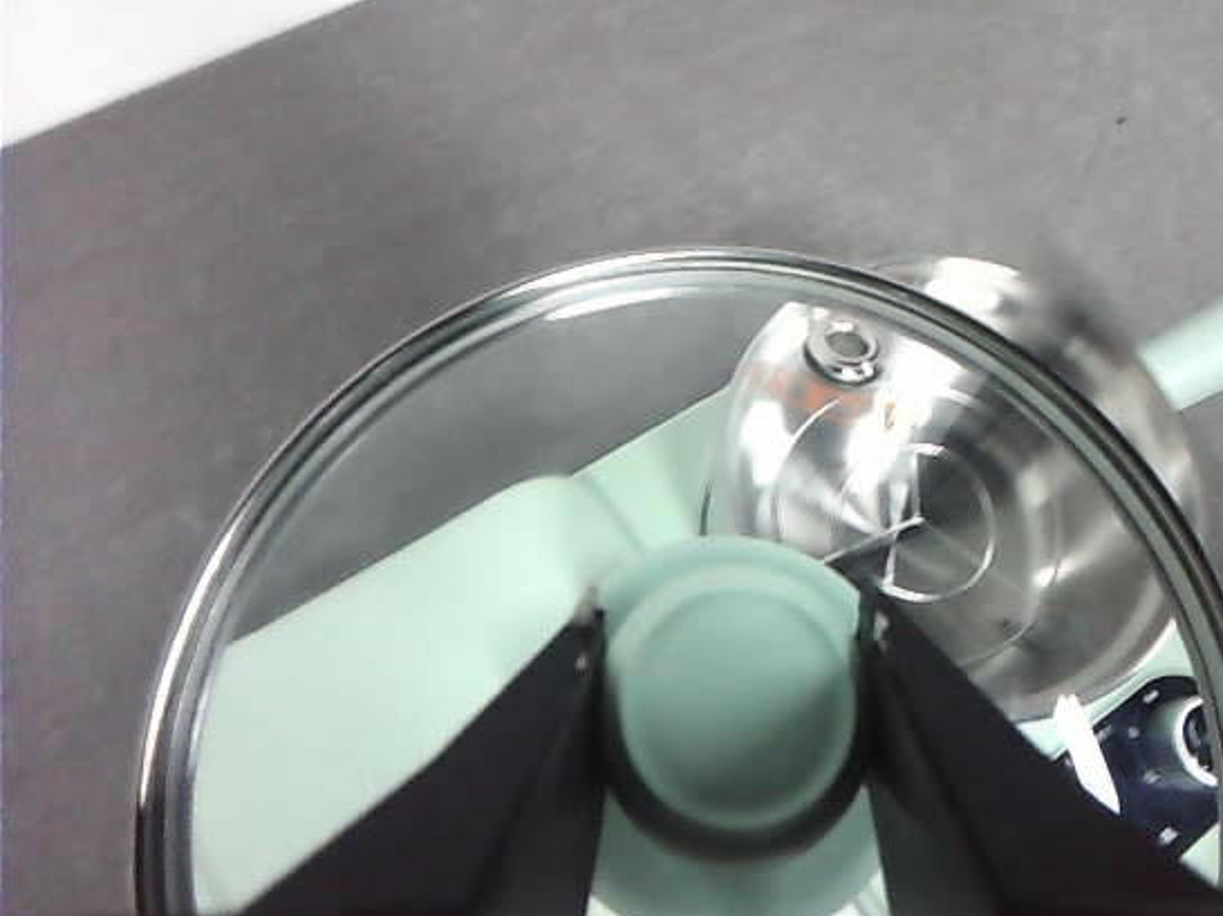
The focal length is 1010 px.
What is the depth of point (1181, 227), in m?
0.546
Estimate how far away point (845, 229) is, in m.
0.524
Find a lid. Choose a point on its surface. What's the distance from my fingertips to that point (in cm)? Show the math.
Where the fingertips would meet: at (741, 634), depth: about 12.3 cm
Lid: at (659, 480), depth: about 39.3 cm
Forward = object depth - fingertip depth = 39.3 - 12.3 = 27.0 cm
Right of the fingertips: about -3.0 cm
Down from the fingertips: about 0.5 cm
Total distance = sqrt(forward^2 + right^2 + down^2) = sqrt(27.0^2 + (-3.0)^2 + 0.5^2) = 27.2 cm
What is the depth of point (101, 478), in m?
0.436
